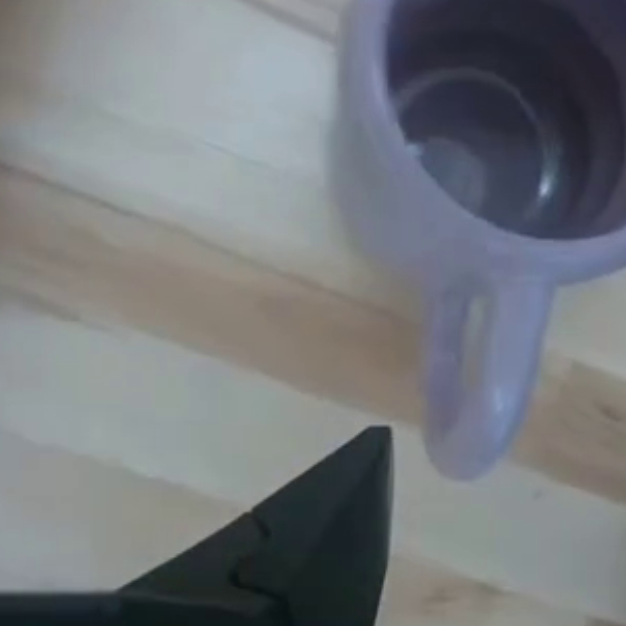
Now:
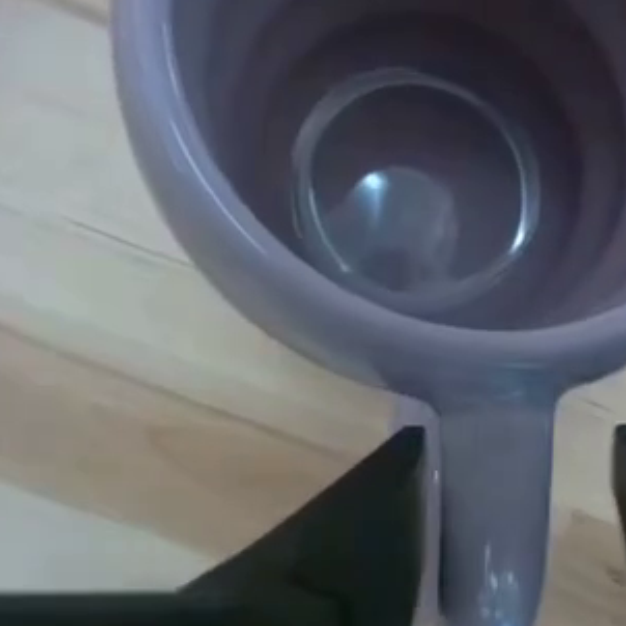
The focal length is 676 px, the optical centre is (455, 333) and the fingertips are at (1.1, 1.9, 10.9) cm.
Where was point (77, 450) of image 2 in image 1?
[210, 313]
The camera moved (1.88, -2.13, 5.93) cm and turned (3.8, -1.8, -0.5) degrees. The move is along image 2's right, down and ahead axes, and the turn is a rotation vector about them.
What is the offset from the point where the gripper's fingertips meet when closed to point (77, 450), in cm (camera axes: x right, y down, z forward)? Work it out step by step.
In image 1: (210, 313)
Lens distortion: small
Corrected for the turn = (210, 313) rotated by (-3.8, 1.8, 0.5) degrees = (234, 356)
Shift in x = 234 - 77 = 157 px
Pixels from centre = 234 - 455 = -221 px
Depth = (focal length × move right - pixels from centre × move ahead) / shift = (676 × 1.88 - (-221) × 5.93) / 157 = (1270.88 - (-1310.53)) / 157 = 2581.41 / 157 = 16.4 cm
Right of the camera = (x - centre x) × depth / focal length = (77 - 455) × 16.4 / 676 = -9.2 cm
Down from the camera = (y - centre y) × depth / focal length = (450 - 333) × 16.4 / 676 = 2.8 cm
Offset = (right, down, depth) - fingertips = (-9.2, 2.8, 16.4) - (1.1, 1.9, 10.9) = (-10.3, 0.9, 5.5) cm
If I closed now, would that point be between the fingertips? no
